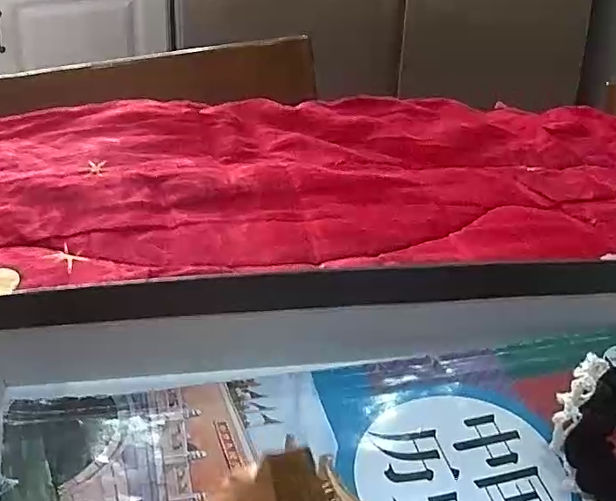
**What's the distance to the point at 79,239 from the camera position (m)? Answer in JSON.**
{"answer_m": 0.31}

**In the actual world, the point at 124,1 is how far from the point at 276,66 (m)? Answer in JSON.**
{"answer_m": 1.05}

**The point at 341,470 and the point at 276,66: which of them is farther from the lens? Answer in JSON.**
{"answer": "point at 276,66"}

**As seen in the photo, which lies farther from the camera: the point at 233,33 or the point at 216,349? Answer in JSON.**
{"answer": "point at 233,33"}

